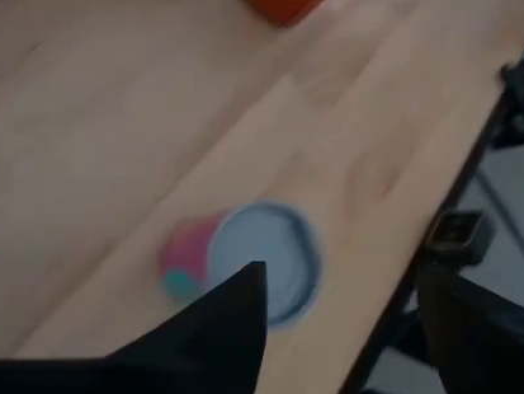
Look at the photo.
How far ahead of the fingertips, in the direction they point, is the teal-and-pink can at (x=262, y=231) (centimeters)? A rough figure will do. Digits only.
9
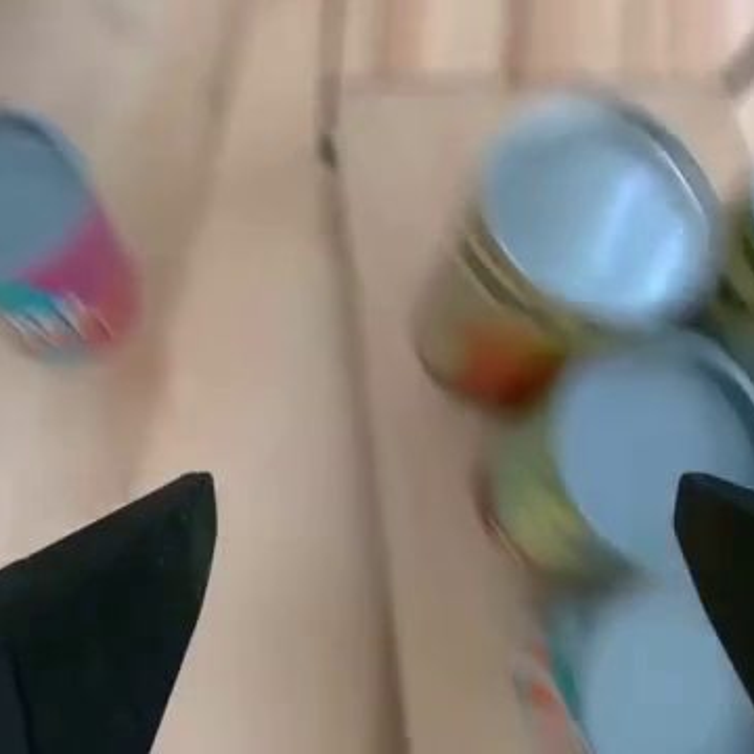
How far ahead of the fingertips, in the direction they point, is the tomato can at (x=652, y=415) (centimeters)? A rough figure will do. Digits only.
8
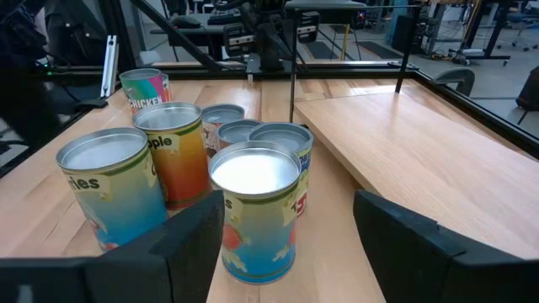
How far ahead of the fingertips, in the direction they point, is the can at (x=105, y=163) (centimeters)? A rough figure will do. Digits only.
10
